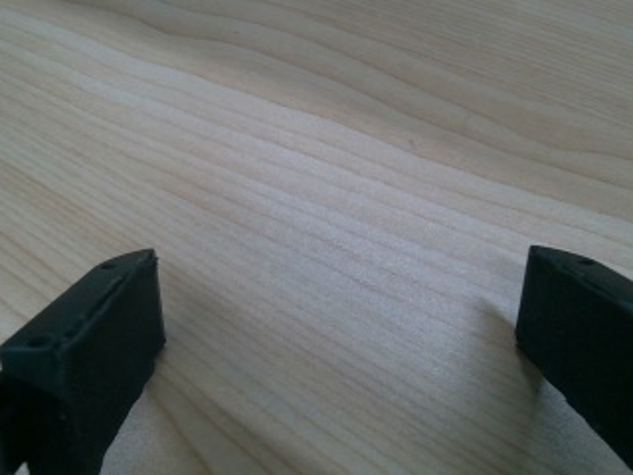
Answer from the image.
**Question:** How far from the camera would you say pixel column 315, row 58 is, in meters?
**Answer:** 0.145 m.

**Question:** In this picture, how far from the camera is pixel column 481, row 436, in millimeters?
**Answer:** 91 mm.

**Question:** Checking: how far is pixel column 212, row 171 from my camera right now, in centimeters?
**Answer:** 12.2 cm.

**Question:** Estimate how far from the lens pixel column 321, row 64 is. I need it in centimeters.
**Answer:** 14.4 cm.

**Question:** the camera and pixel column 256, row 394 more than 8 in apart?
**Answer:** No.

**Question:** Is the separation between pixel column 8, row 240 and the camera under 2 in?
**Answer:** No.

